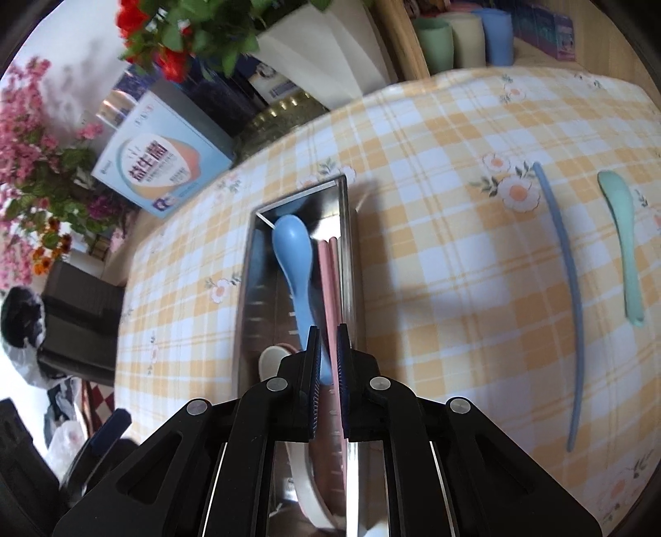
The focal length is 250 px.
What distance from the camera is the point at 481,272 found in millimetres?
152

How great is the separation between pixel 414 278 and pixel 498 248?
67 mm

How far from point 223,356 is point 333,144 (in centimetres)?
26.3

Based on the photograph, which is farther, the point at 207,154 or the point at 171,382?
the point at 207,154

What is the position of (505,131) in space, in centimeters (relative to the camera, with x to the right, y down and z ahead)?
(17.7, -14.1, 17.7)

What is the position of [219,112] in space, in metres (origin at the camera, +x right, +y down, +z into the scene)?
(-0.229, -0.346, 0.430)

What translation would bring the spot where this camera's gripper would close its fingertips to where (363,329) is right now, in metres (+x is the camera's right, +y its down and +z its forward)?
(0.025, 0.002, 0.042)

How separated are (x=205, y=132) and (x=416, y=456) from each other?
19.99 inches

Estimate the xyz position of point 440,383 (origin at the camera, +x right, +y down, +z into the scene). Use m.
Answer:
(0.072, 0.069, 0.140)

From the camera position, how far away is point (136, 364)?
318 millimetres

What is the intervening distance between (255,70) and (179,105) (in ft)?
0.641

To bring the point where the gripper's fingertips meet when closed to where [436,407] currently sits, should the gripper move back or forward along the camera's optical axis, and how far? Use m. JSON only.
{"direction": "back", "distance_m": 0.059}

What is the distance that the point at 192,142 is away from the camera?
0.375 m

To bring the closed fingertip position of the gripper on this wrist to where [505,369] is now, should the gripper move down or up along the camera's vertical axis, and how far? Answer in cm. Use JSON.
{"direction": "down", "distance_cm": 2.2}

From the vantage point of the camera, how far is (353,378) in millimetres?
81

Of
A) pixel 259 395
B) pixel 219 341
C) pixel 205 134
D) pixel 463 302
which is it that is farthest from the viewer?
pixel 205 134

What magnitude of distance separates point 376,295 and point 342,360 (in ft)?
0.323

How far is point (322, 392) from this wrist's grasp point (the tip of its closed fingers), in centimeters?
6.4

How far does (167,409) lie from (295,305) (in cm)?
24.0

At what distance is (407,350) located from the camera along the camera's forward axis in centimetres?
15.8

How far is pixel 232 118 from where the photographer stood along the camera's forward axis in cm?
45.9

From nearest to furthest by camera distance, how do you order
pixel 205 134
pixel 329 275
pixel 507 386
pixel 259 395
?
1. pixel 259 395
2. pixel 507 386
3. pixel 329 275
4. pixel 205 134

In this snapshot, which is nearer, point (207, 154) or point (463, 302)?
point (463, 302)

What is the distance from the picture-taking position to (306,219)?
0.232 metres

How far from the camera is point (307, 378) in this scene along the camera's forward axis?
0.082m

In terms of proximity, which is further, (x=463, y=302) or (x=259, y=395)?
(x=463, y=302)

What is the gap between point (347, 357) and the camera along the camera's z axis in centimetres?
9.2
